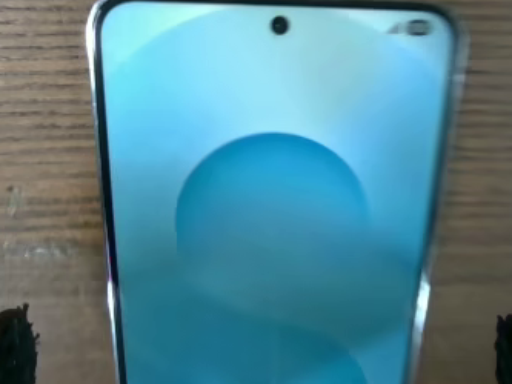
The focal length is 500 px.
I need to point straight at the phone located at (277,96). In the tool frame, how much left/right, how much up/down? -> right by 0.1 centimetres, up by 4.1 centimetres
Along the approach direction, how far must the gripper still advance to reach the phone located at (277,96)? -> roughly 2.4 centimetres
